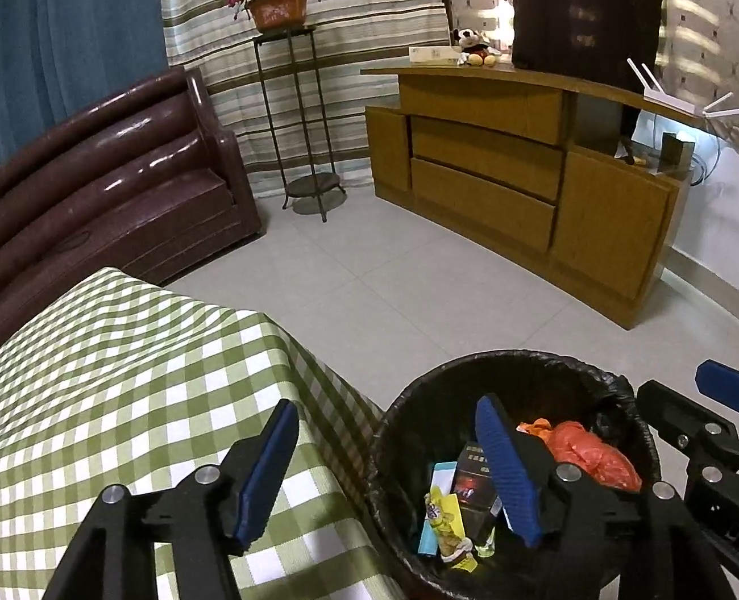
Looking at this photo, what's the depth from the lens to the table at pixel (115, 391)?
0.191 m
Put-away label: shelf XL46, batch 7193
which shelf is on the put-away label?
The label says shelf XL46.
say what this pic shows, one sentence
A living room seen from above a black-lined trash bin, with two black and blue grippers in the foreground.
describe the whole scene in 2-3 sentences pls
Two black grippers with blue pads reach in from the bottom, one over a checkered cloth and the other over a lined bin holding some trash. Behind them are a dark red sofa, a plant stand and a wooden cabinet on a pale tiled floor. Striped and blue curtains hang at the back.
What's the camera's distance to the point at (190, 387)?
0.187 m
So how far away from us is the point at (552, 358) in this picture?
0.274 m
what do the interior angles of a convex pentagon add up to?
540 degrees
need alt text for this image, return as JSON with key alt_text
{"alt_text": "Robot grippers above a checkered cloth and a lined trash bin in a living room with a sofa and wooden cabinet"}
